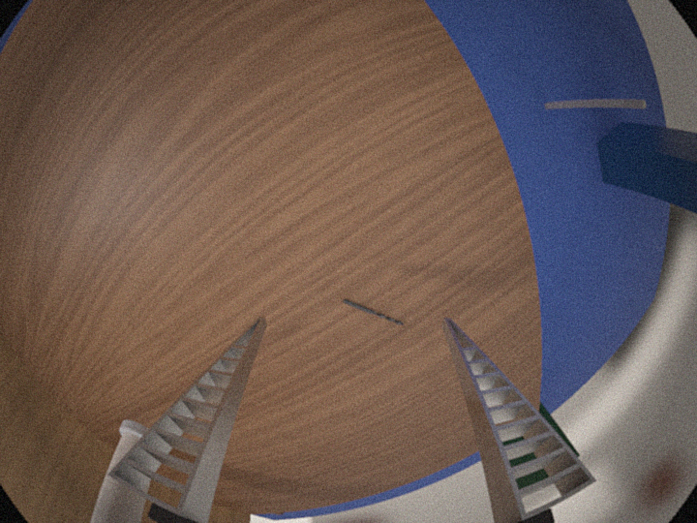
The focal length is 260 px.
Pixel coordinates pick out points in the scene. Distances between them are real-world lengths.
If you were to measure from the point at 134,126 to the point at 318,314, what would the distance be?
22.1 cm

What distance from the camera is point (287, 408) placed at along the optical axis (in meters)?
0.257

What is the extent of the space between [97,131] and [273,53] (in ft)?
0.539

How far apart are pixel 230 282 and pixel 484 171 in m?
0.225

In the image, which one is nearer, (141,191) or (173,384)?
(141,191)

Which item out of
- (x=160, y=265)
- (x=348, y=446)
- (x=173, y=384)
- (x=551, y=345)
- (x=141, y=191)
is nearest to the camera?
(x=141, y=191)

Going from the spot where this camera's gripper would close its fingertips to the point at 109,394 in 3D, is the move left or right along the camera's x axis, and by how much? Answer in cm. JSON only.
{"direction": "left", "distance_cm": 36.3}

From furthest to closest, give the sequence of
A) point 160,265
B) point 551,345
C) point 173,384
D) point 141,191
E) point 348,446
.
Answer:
point 551,345 > point 348,446 > point 173,384 > point 160,265 > point 141,191

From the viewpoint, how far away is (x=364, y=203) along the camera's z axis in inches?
7.13

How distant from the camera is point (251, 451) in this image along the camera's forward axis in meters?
0.296

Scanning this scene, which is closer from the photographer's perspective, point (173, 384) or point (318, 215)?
point (318, 215)

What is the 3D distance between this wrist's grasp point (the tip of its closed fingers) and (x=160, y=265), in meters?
0.172

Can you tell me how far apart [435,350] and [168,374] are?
0.973ft

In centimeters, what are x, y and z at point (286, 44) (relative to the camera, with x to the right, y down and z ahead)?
(-4.3, -14.9, 12.9)

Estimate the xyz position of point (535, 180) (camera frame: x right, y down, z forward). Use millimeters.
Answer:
(1108, -478, 1187)

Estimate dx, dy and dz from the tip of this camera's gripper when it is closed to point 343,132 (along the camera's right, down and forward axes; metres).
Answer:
(-0.007, -0.118, 0.037)

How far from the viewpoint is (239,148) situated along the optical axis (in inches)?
6.07

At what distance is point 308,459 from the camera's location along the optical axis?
317 mm

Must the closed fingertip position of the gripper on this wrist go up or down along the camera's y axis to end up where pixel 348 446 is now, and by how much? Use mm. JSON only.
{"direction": "down", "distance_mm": 241}

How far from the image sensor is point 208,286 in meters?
0.189

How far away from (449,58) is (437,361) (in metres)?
0.289

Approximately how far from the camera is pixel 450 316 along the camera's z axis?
0.763 feet

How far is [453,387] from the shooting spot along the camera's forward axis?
28.2 centimetres

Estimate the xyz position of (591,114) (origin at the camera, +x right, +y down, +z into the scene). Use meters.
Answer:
(1.768, -1.065, 1.036)

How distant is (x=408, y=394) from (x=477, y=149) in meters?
0.268

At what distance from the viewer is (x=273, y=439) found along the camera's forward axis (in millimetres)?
283

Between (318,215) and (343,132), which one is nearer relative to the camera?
(343,132)
